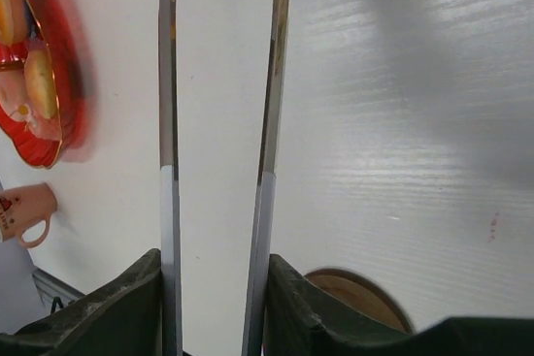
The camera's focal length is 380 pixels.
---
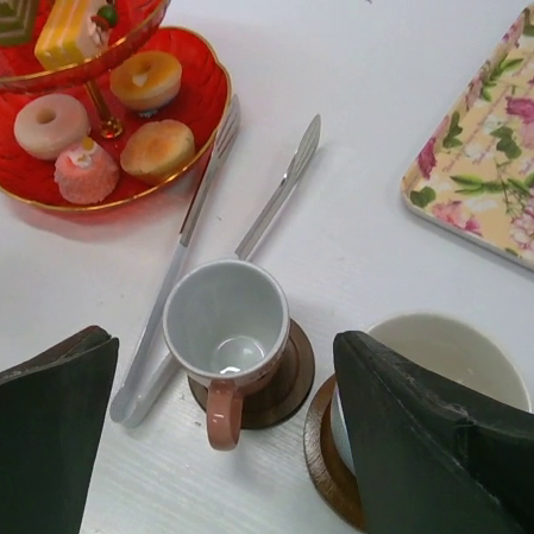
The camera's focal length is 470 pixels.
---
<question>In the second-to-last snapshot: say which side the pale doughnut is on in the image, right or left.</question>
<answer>left</answer>
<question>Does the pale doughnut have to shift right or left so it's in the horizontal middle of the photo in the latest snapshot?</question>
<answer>right</answer>
